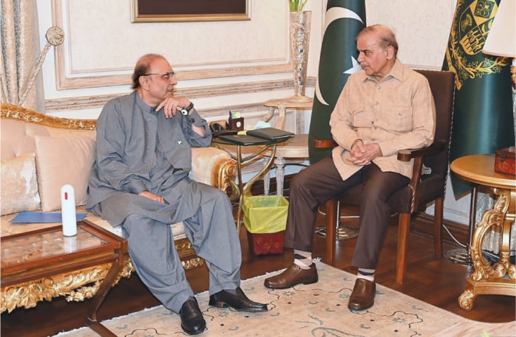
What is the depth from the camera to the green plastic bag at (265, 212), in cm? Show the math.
Opposite edges: (242, 213), (287, 213)
Physical size across the view ≈ 26.0 cm
Apparent size = 287 − 242 = 45 px
Focal length ≈ 670 px
Distance = focal length × physical size ÷ apparent size = 670 × 26.0 ÷ 45 = 387.1 cm
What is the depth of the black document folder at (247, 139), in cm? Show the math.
Opposite edges: (220, 140), (266, 140)
Physical size across the view ≈ 25.9 cm
Apparent size = 266 − 220 = 46 px
Distance = focal length × physical size ÷ apparent size = 670 × 25.9 ÷ 46 = 377.2 cm
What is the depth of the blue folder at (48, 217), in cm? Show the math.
Opposite edges: (13, 217), (85, 217)
Physical size across the view ≈ 32.3 cm
Apparent size = 85 − 13 = 72 px
Distance = focal length × physical size ÷ apparent size = 670 × 32.3 ÷ 72 = 300.6 cm
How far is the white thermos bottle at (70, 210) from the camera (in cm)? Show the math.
Opposite edges: (67, 184), (70, 236)
Physical size across the view ≈ 21.7 cm
Apparent size = √((70 − 67)² + (236 − 184)²) = 52 px
Distance = focal length × physical size ÷ apparent size = 670 × 21.7 ÷ 52 = 279.6 cm
